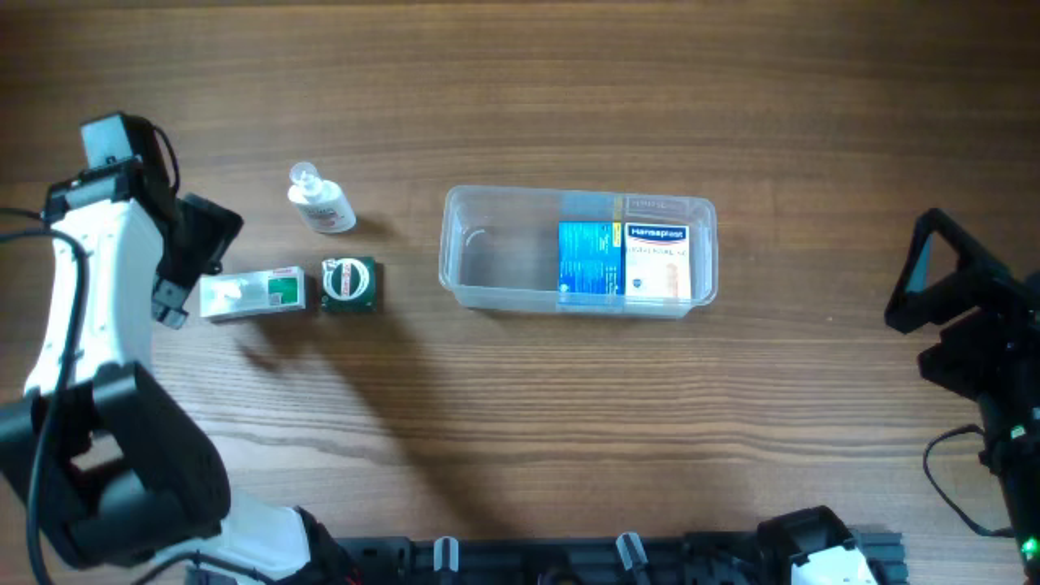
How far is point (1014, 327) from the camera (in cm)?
37.4
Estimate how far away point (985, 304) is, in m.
0.393
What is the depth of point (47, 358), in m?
0.454
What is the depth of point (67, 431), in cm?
45.1
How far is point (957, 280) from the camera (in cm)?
38.8
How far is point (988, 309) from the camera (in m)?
0.391
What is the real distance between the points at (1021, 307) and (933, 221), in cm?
8.6
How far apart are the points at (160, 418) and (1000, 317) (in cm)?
46.4
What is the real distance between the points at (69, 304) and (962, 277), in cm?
53.2
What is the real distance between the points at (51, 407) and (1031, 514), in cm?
52.4
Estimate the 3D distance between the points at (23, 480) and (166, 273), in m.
0.318
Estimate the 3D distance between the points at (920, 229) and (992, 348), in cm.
9.1
